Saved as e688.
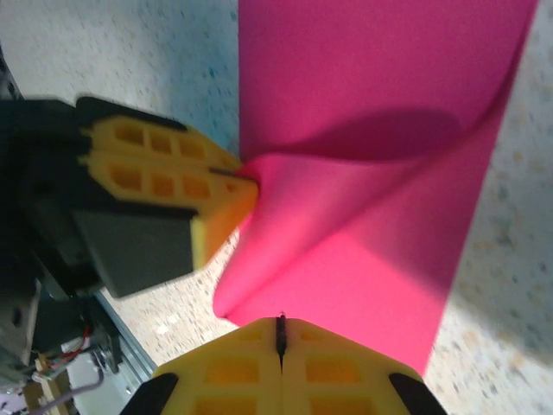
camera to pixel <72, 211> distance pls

Roughly 9.0 centimeters.

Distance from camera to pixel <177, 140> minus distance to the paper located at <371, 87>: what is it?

Pixel <177, 140> is 3.0 centimeters farther back.

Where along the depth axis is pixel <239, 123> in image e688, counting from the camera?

Approximately 14.4 centimeters.

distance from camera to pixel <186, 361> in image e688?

It's roughly 6.6 centimeters from the lens.

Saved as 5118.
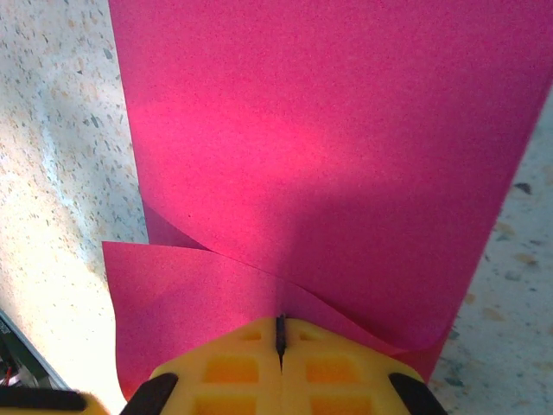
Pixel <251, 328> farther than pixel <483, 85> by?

Just about 3.3 centimeters.

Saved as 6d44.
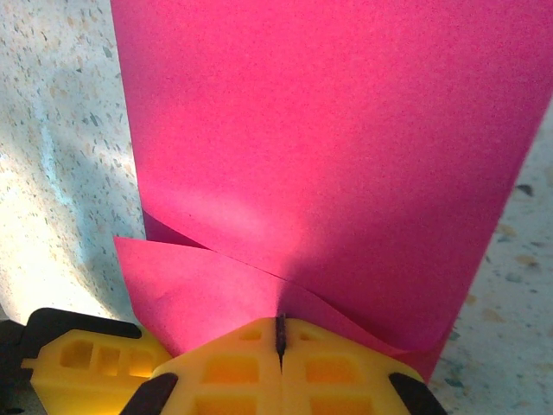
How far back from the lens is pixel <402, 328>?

The camera is 7.1 centimeters from pixel <402, 328>.

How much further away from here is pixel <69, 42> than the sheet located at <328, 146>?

It's 4.2 centimeters deeper.

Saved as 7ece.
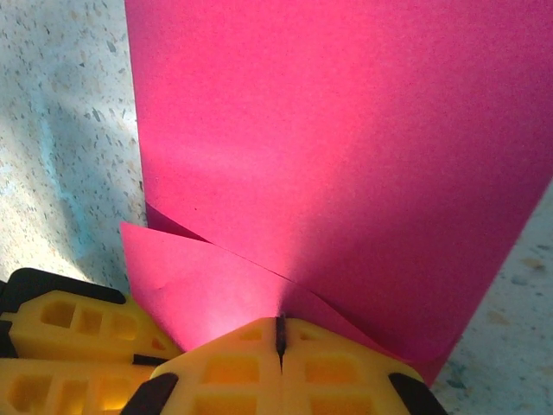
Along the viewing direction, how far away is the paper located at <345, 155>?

Roughly 6.6 centimeters.

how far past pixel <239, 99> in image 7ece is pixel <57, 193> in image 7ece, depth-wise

8.5 centimeters.

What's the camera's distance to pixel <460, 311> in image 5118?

That's 6.3 centimeters.

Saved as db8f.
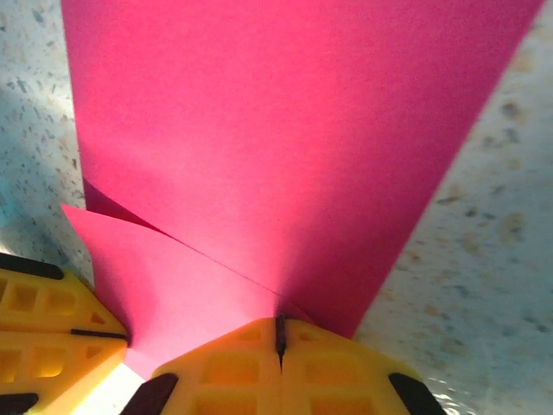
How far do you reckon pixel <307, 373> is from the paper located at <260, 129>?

Estimated: 5.0 centimeters.

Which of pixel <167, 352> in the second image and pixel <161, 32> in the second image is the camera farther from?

Pixel <167, 352> in the second image lies farther out.

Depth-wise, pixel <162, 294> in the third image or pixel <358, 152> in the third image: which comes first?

Should be pixel <358, 152> in the third image.

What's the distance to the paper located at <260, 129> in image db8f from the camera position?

The depth is 7.3 centimeters.

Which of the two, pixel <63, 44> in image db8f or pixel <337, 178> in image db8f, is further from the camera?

Pixel <63, 44> in image db8f lies farther out.

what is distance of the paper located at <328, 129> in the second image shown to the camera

6.6 centimeters from the camera.

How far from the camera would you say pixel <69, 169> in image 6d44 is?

Close to 14.2 centimeters.

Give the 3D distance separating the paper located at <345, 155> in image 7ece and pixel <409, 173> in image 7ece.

Just about 1.2 centimeters.

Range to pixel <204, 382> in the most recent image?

Estimated at 6.3 centimeters.

